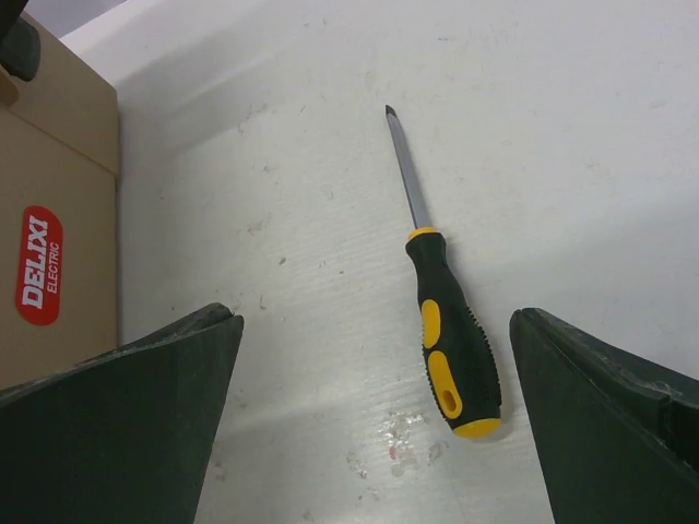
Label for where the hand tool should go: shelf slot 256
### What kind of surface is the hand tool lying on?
A scuffed, whitish flat surface

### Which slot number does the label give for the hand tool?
Shelf slot 256

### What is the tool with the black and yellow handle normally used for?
It is used for tightening and loosening screws.

### Which lies at a shorter distance from the camera: the bin @ (43,143) or point (677,211)?
point (677,211)

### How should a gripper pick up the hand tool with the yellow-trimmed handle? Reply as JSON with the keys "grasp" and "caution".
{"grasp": "close the jaws across the sides of the handle", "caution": "keep the metal tip pointed away from people"}

### Which has more distance from the camera: point (399,159) or point (551,264)?
point (399,159)

### Are the camera and point (620,343) less than 14 inches apart? Write 1 for yes and 0 for no.
1

